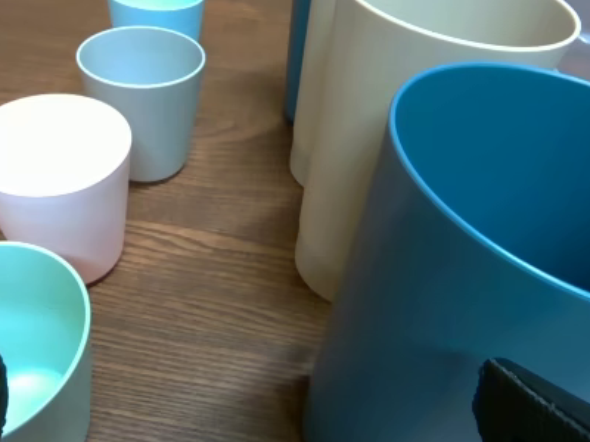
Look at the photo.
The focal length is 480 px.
Within 5 cm, is the end effector aimed at the grey-blue cup at (549, 226)? Return a boolean.
False

remaining end effector advance to the grey-blue cup at (549, 226)? In centimetres, please.
The forward distance from the fingertips along the gripper's pointing direction to the grey-blue cup at (549, 226) is 6.9 cm.

